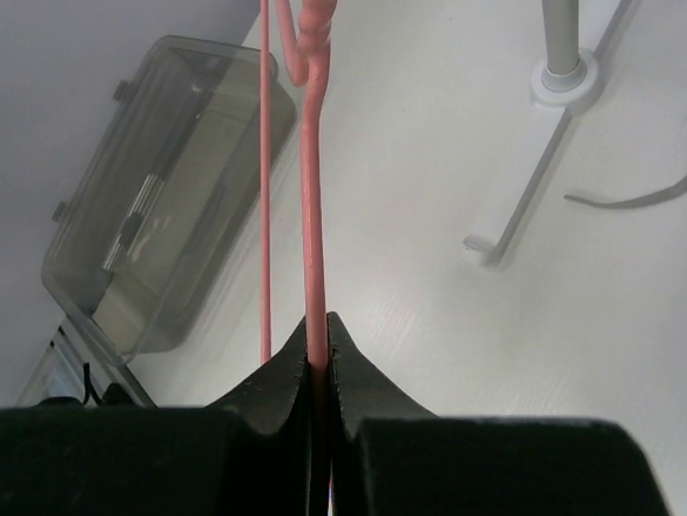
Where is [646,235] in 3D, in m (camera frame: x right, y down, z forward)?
(0.241, -0.018, 0.369)

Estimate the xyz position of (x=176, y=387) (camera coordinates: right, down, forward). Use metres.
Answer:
(-0.221, 0.171, 0.601)

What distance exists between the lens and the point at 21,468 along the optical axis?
0.101 feet

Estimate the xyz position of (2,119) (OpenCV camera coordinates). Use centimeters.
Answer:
(-46.5, -18.9, 60.9)

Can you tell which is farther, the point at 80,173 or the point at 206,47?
the point at 80,173

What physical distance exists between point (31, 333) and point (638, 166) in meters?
0.883

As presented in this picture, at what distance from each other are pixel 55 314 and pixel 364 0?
705 mm

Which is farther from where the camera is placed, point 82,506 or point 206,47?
point 206,47

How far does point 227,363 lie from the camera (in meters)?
0.565

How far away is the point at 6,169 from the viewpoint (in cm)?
63.5

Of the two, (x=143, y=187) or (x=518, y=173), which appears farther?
(x=143, y=187)

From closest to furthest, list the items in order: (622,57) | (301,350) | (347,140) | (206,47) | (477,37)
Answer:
1. (301,350)
2. (622,57)
3. (477,37)
4. (347,140)
5. (206,47)

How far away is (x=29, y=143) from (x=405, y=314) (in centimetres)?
58.8

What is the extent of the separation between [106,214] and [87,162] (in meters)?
0.086

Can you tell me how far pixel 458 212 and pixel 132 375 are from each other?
50.9 cm

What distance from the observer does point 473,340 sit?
417 mm

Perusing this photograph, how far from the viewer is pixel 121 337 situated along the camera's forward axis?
68.5 cm

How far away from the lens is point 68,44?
0.628 meters

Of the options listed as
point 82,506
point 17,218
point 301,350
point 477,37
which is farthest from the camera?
point 17,218

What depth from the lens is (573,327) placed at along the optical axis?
1.241 feet

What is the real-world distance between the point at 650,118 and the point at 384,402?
0.425 metres

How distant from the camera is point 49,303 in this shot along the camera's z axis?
0.759 m

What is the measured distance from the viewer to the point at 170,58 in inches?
27.17
